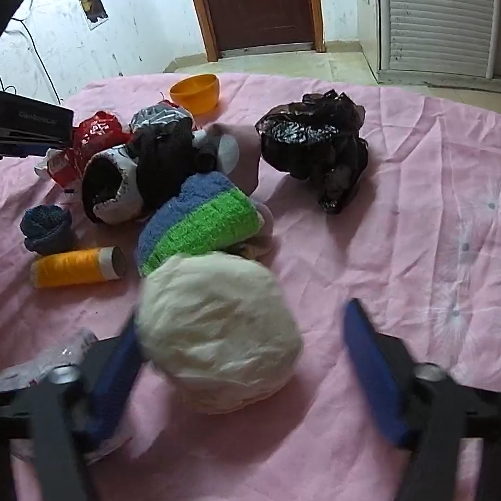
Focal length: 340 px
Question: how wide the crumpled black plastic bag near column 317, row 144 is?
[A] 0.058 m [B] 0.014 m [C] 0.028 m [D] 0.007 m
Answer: A

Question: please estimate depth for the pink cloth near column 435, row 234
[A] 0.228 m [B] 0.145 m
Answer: B

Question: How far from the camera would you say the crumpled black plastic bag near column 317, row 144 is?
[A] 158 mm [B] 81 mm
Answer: A

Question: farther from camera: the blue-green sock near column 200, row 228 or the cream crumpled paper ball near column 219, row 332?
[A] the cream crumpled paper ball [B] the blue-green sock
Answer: B

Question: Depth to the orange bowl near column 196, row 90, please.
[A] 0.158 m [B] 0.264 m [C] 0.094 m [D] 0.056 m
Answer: B

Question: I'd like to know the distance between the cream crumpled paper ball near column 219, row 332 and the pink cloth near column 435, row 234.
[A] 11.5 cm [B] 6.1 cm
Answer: A

